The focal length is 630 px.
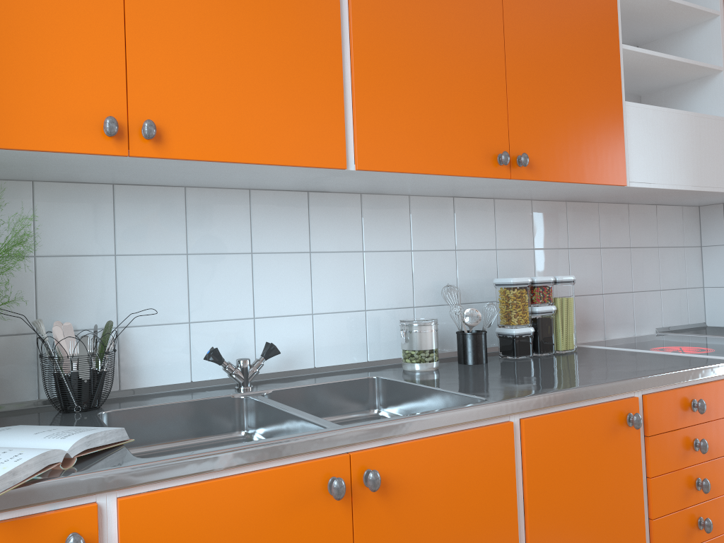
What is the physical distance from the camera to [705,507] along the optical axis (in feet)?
5.54

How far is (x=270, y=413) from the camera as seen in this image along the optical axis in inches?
57.4

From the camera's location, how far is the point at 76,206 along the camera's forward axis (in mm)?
1574

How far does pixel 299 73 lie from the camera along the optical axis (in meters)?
1.49

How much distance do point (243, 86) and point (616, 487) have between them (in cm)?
130

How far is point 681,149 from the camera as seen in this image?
7.37 ft

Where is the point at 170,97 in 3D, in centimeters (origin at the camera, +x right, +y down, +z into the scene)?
(-37, -36, 134)

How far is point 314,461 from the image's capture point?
1129 mm

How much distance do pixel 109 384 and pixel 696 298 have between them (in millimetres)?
2527

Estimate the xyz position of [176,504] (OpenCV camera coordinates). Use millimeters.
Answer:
(-267, 385, 1004)

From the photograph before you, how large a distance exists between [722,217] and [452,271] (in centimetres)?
147

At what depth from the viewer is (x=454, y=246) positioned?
7.10 feet

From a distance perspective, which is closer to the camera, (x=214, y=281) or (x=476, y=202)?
(x=214, y=281)

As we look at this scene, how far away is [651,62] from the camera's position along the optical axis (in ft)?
7.44

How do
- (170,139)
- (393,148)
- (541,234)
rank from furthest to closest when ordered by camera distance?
(541,234) > (393,148) > (170,139)

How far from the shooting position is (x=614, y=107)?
206cm

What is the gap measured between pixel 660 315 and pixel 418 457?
1.91m

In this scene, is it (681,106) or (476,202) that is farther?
(681,106)

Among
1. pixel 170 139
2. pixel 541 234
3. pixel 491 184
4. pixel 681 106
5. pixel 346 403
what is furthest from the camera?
pixel 681 106

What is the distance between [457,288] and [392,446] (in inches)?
40.8

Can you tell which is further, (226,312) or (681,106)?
(681,106)

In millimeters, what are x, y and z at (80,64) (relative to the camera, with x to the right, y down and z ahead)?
(-527, -400, 1254)

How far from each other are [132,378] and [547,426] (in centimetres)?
103
